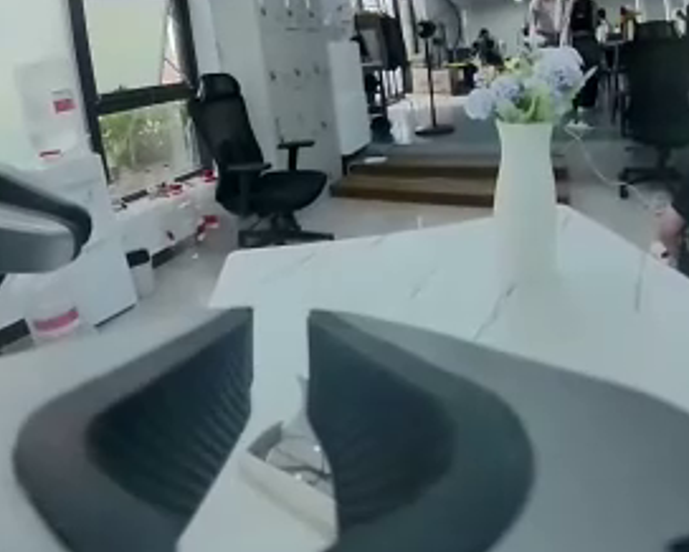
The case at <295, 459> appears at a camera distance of 0.37 metres.
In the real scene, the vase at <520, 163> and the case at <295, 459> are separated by 0.44 metres, point to point.
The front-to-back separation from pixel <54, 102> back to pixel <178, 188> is 0.98 metres.
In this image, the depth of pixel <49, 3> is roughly 1.45 metres.
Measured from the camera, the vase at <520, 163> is 0.49 metres away.
